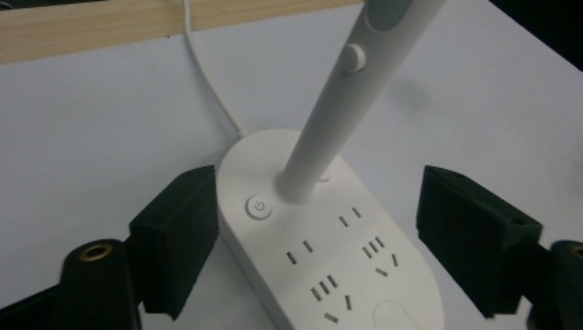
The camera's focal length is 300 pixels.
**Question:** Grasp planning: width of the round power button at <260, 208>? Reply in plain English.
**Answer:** It measures about 0.6 inches.

